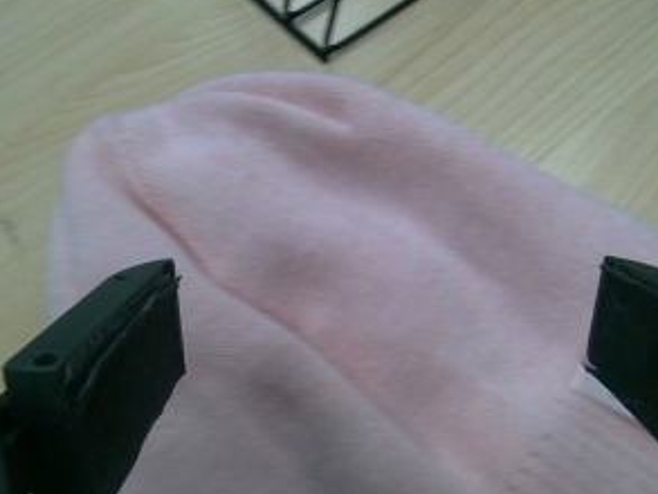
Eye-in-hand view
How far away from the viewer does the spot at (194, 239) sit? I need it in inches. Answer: 6.9 in
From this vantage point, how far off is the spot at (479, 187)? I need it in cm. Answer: 18.8 cm
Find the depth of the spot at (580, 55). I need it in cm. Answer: 21.4 cm
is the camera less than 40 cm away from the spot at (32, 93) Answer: Yes
